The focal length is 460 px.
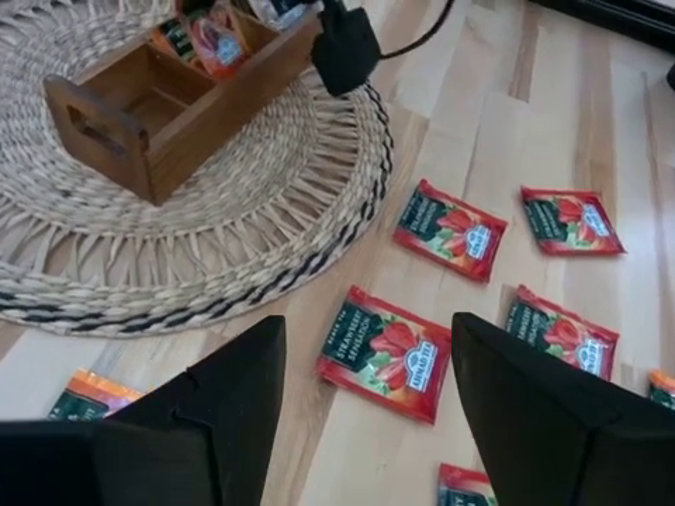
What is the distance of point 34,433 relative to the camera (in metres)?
0.034

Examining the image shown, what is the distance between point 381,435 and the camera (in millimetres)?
256

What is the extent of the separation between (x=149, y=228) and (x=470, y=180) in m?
0.252

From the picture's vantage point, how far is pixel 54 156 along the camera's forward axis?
1.019 ft

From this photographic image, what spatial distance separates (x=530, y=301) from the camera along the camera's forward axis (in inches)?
12.70

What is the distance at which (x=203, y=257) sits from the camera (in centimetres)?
29.3

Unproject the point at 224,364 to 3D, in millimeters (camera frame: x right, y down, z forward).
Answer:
(-19, 19, 78)

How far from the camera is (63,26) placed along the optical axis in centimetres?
38.5

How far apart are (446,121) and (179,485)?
0.413m

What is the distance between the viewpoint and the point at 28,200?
290 mm

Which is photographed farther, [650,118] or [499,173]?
[650,118]

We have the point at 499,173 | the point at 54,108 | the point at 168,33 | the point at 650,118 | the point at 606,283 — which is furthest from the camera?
the point at 650,118

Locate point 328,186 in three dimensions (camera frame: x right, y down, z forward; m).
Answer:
(-0.007, -0.050, 0.344)

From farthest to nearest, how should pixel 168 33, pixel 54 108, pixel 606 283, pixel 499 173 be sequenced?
pixel 499 173, pixel 606 283, pixel 168 33, pixel 54 108

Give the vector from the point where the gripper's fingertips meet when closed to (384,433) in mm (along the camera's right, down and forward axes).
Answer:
(18, 82, 148)

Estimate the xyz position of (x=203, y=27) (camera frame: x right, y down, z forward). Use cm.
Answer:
(-9.7, -16.3, 32.8)

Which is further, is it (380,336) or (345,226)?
(345,226)

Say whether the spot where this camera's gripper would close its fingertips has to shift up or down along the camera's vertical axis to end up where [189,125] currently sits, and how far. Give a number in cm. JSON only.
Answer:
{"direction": "up", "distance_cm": 10.0}

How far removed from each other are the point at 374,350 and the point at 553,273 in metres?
0.160

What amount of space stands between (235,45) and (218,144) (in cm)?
7.6

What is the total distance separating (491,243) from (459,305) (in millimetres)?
62

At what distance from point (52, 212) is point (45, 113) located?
0.306 ft

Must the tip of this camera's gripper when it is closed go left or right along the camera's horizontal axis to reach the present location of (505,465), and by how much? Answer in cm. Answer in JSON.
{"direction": "right", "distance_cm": 2.2}

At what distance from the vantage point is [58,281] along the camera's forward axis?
0.263 m

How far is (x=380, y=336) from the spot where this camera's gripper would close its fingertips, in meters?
0.180

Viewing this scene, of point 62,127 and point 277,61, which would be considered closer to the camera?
point 62,127

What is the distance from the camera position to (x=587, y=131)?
0.452 metres
